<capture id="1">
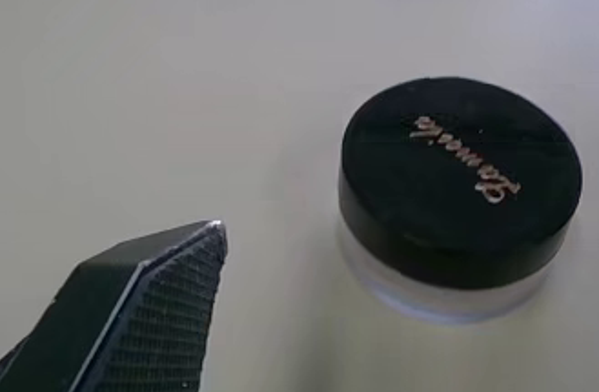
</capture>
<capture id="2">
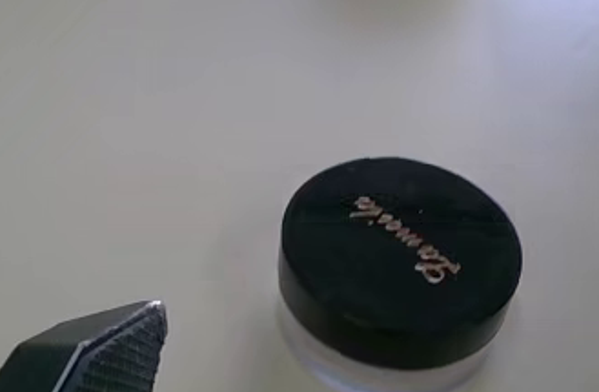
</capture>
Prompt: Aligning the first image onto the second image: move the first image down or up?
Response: down

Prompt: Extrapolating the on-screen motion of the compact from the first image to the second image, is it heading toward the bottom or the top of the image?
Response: the bottom

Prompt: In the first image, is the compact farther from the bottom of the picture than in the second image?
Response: yes

